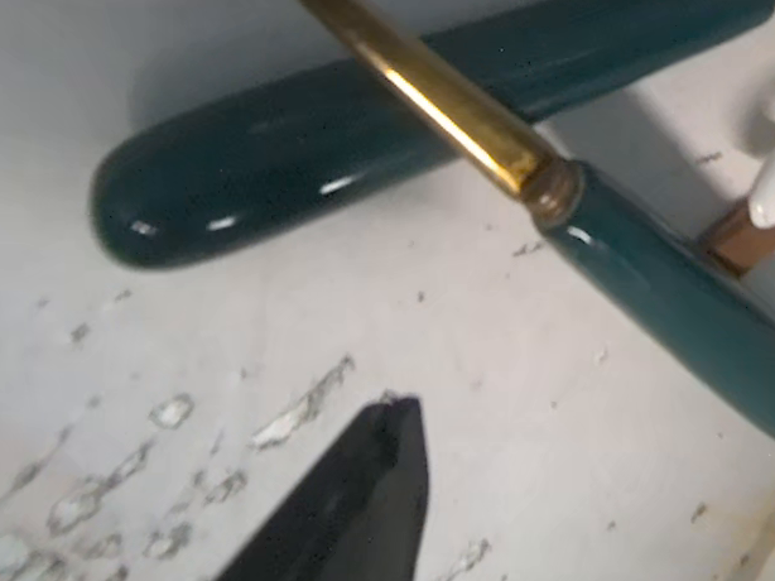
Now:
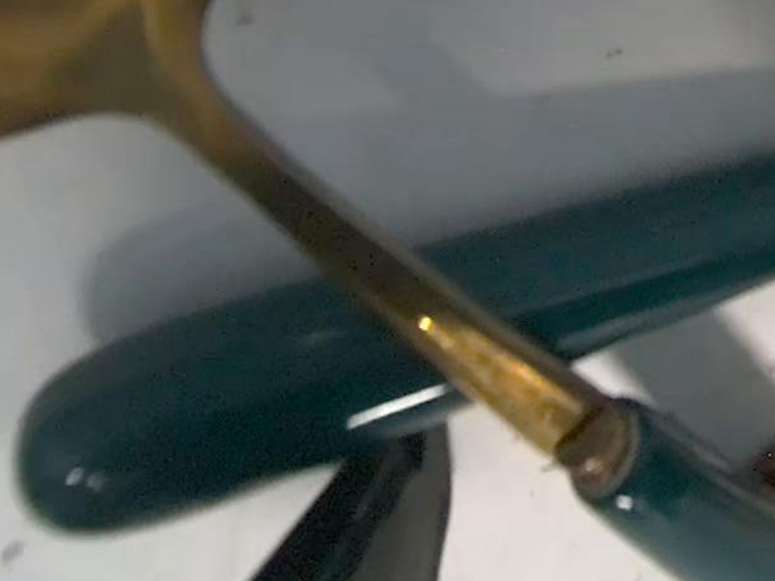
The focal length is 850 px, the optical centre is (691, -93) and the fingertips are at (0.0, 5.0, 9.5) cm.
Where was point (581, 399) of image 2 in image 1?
[538, 152]
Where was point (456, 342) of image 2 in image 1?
[434, 108]
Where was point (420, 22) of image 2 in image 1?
out of view
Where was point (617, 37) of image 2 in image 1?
out of view
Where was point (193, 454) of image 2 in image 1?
[228, 208]
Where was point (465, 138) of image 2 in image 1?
out of view
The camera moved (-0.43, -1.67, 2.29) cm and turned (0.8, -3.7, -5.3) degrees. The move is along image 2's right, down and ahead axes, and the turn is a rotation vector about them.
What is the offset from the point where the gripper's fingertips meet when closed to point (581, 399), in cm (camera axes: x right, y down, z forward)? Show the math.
Same point in image 1: (538, 152)
Lens distortion: small
With the camera's turn undone = (538, 152) rotated by (-0.8, 3.7, 5.3) degrees = (571, 150)
Shift in y = 150 - 399 = -249 px
Pixels from centre = 150 - (-93) = 243 px
Depth = (focal length · move down - pixels from centre · move ahead) / shift = (850 · (-1.67) - 243 · 2.29) / (-249) = (-1419.5 - 556.47) / (-249) = -1975.97 / (-249) = 7.9 cm
Right of the camera ≈ -1.0 cm
Down from the camera ≈ 4.3 cm
From the fingertips = (right, down, depth) - fingertips = (-1.0, 4.3, 7.9) - (0.0, 5.0, 9.5) = (-1.0, -0.7, -1.6) cm
Would the fingertips close on that exact spot? maybe
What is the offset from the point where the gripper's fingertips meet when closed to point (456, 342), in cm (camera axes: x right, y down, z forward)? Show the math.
Same point in image 1: (434, 108)
Lens distortion: small
With the camera's turn undone = (434, 108) rotated by (-0.8, 3.7, 5.3) degrees = (474, 95)
Shift in y = 95 - 342 = -247 px
Pixels from centre = 95 - (-93) = 188 px
Depth = (focal length · move down - pixels from centre · move ahead) / shift = (850 · (-1.67) - 188 · 2.29) / (-247) = (-1419.5 - 430.52) / (-247) = -1850.02 / (-247) = 7.5 cm
Right of the camera ≈ -2.1 cm
Down from the camera ≈ 3.6 cm
From the fingertips = (right, down, depth) - fingertips = (-2.1, 3.6, 7.5) - (0.0, 5.0, 9.5) = (-2.1, -1.4, -2.0) cm
Would the fingertips close on that exact spot? no
